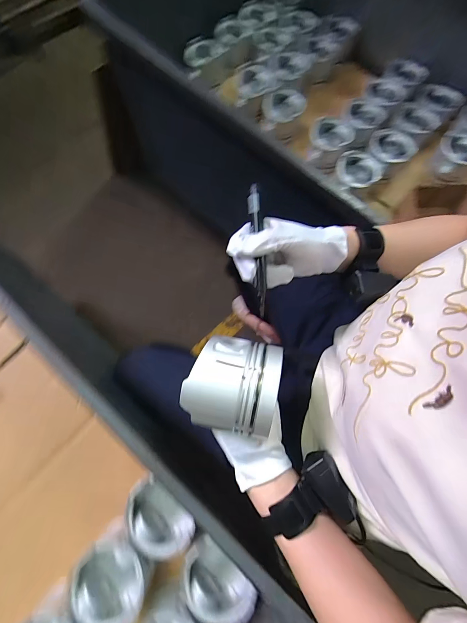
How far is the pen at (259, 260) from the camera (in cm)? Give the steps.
Edges: (252, 183), (263, 316)
Actual span across the view ~ 13.9 cm
Span in the image = sqrt((263 - 252)**2 + (316 - 183)**2) = 133 px
Focal length ~ 300 px
Depth = focal length * actual span / span in the image = 300 * 13.9 / 133 = 31.4 cm
